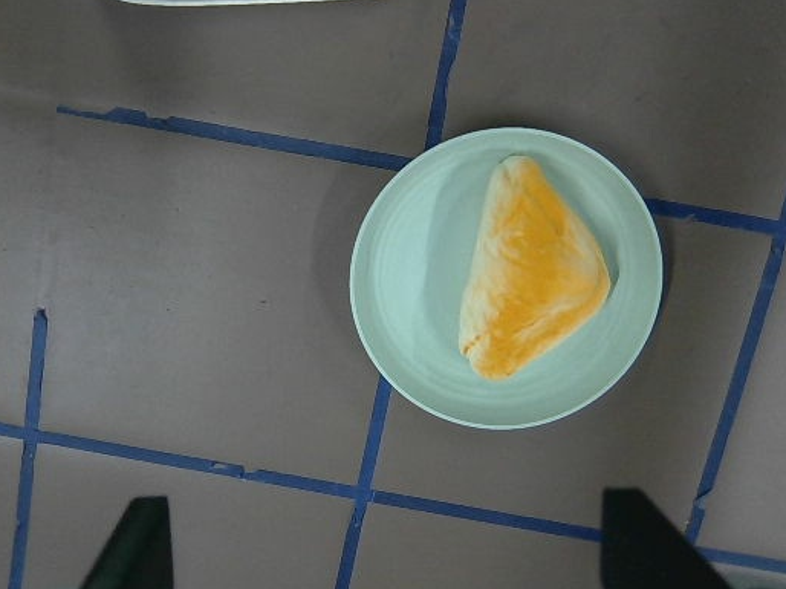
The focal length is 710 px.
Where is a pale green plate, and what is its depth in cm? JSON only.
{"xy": [415, 242], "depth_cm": 47.2}
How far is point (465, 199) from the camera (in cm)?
46.6
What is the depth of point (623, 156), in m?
0.46
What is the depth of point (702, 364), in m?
0.49
